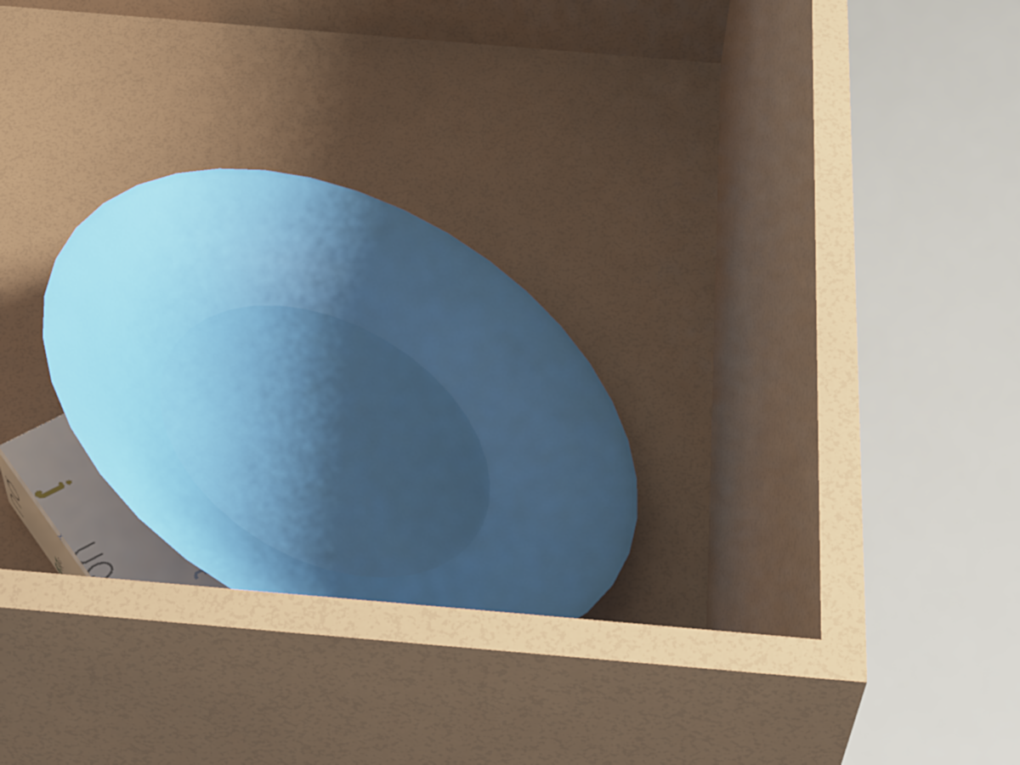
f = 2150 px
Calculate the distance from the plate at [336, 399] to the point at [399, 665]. 10.6 inches
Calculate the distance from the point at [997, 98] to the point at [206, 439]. 56.9 inches
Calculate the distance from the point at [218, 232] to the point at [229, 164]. 3.9 inches
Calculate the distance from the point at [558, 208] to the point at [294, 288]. 4.5 inches
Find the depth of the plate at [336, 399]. 25.0 inches
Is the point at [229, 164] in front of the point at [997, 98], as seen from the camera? yes
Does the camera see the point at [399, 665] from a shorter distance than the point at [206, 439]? yes
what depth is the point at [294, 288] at 25.9 inches
